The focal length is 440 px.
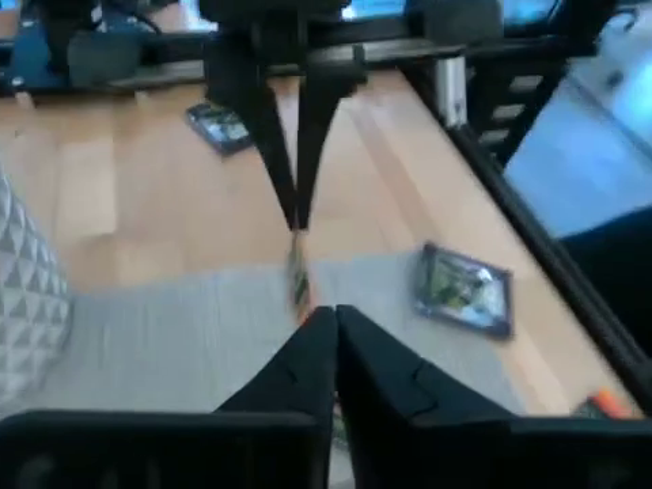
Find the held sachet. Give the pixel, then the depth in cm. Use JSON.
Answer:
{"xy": [296, 277], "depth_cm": 33.3}

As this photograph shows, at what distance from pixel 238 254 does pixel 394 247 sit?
0.423 feet

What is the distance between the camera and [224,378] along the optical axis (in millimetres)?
278

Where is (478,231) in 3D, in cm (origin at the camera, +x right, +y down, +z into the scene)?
(13.5, -1.1, 40.2)

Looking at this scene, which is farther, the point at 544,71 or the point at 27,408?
the point at 544,71

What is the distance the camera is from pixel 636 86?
2.50 metres

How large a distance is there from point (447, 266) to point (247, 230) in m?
0.16

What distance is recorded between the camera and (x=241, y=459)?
1.33 inches

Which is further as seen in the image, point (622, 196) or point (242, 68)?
point (622, 196)

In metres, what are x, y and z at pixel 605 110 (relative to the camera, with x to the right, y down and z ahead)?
(1.376, -0.662, 2.283)

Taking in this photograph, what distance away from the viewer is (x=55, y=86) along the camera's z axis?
1.313 feet

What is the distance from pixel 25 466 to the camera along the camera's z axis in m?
0.03

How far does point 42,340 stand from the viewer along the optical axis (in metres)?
0.25

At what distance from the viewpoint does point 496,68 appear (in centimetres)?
58.9

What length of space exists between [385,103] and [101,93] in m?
0.31

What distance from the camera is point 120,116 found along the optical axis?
422 millimetres

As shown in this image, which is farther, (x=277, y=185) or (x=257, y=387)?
(x=277, y=185)

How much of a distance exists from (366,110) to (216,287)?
280 millimetres
